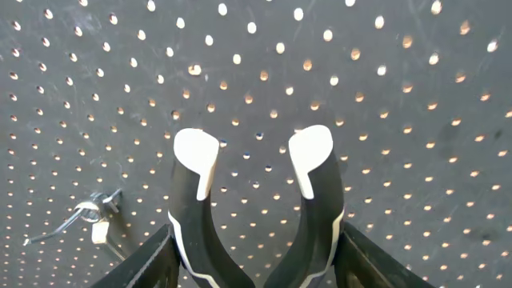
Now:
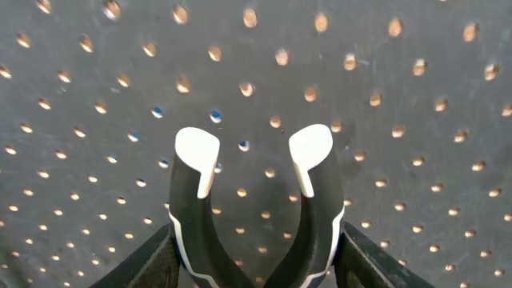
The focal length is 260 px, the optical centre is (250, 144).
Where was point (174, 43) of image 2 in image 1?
[211, 123]
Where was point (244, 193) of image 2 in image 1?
[278, 196]
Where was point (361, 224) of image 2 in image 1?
[365, 201]
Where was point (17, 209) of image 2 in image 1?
[148, 234]
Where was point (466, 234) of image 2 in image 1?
[450, 192]
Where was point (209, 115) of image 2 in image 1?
[242, 155]
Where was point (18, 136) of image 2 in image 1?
[142, 192]
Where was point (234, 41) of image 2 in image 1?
[243, 112]
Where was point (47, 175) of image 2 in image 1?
[160, 211]
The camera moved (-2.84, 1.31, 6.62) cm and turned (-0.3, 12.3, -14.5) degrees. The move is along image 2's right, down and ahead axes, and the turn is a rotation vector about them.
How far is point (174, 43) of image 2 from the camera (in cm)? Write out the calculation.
Same point in image 1: (211, 123)
Lens distortion: small
Without the rotation = (211, 123) rotated by (0.3, -12.3, 14.5) degrees = (159, 104)
Disparity in y = 104 - 43 = 61 px
Pixels from centre = 104 - 144 = -40 px
Depth = (focal length * move down - pixels from centre * move ahead) / disparity = (260 * 1.31 - (-40) * 6.62) / 61 = (340.6 - (-264.8)) / 61 = 605.4 / 61 = 9.9 cm
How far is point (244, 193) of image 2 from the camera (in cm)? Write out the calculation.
Same point in image 1: (278, 196)
Lens distortion: small
Without the rotation = (278, 196) rotated by (0.3, -12.3, 14.5) degrees = (209, 193)
Disparity in x = 209 - 244 = -35 px
Pixels from centre = 209 - 250 = -41 px
Depth = (focal length * move right - pixels from centre * move ahead) / disparity = (260 * (-2.84) - (-41) * 6.62) / (-35) = (-738.4 - (-271.42)) / (-35) = -466.98 / (-35) = 13.3 cm
